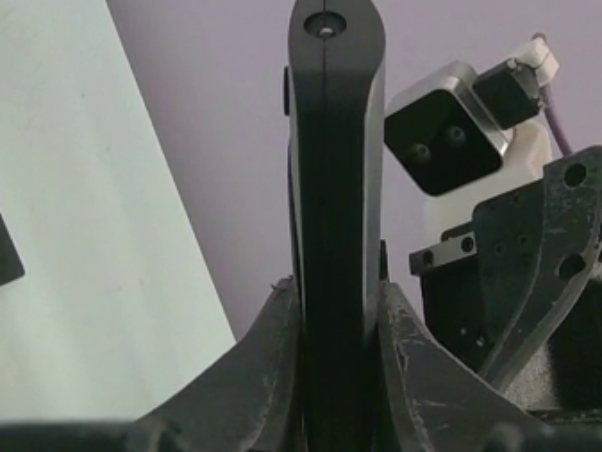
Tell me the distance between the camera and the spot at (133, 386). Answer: about 19.8 in
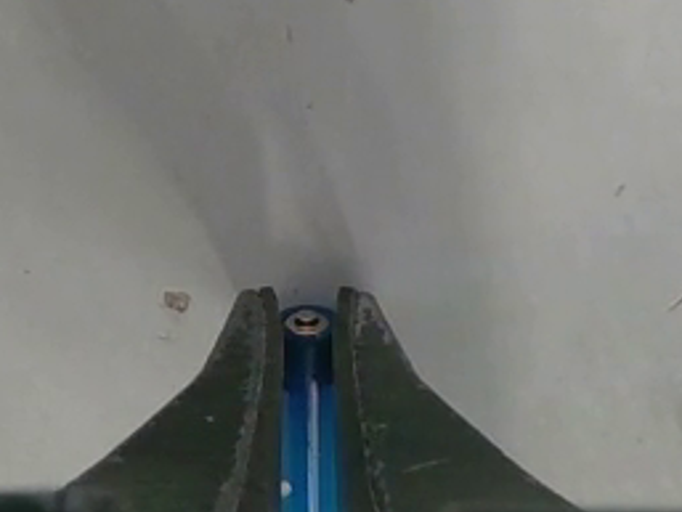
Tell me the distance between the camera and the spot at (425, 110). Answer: about 5.4 in
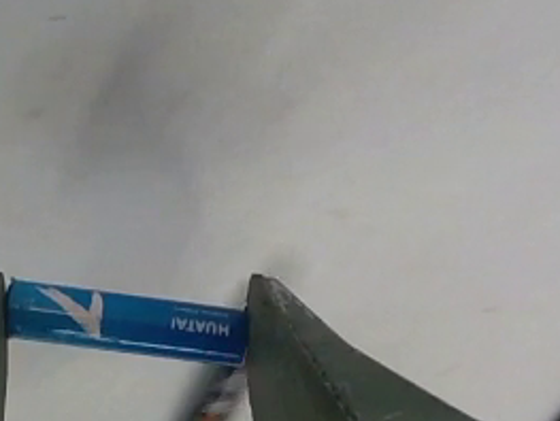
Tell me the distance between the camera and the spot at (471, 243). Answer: about 8.1 in
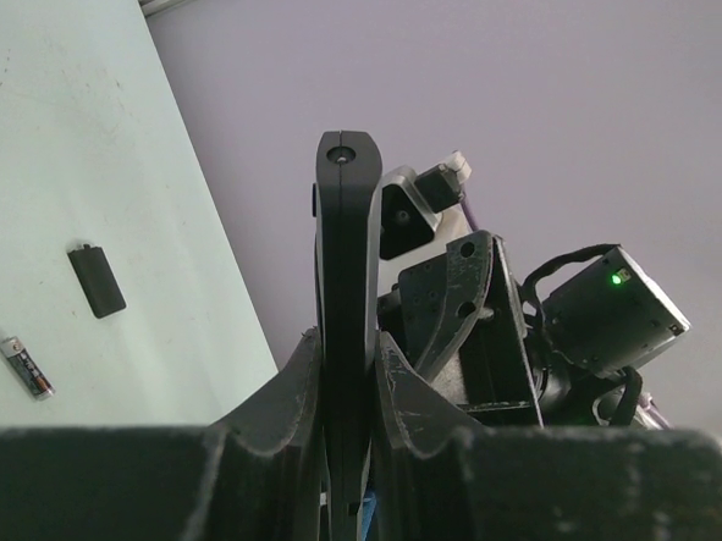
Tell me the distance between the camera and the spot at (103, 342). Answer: about 14.3 in
